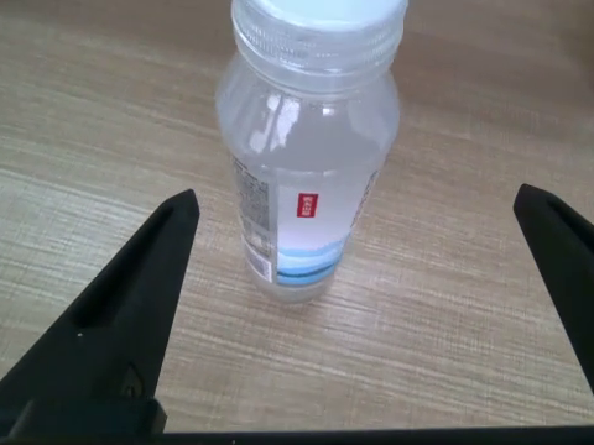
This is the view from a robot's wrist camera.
<question>How far is the point at column 177, row 136 from me, looking through this camera in millimeters?</question>
<answer>288 millimetres</answer>
<question>What is the distance between the camera and the point at column 291, row 247 in millimeters?</question>
<answer>158 millimetres</answer>
<question>Distance of the point at column 510, row 326 from the lens in millimeters?</question>
<answer>254 millimetres</answer>
<question>In this picture, how far from the camera is the point at column 479, row 150 in millimeters?</question>
<answer>312 millimetres</answer>
<question>how far away is the point at column 102, row 108 from the point at column 479, row 150
I need it in millimeters.</question>
<answer>284 millimetres</answer>
<question>Is the point at column 102, row 108 in excess of 700 millimetres from the lens? Yes or no?</question>
<answer>No</answer>
<question>How far away does the point at column 563, row 343 sit from the point where this was shot in millimeters?</question>
<answer>253 millimetres</answer>
<question>The point at column 458, row 237 is how far from the camera in millimeters?</question>
<answer>278 millimetres</answer>
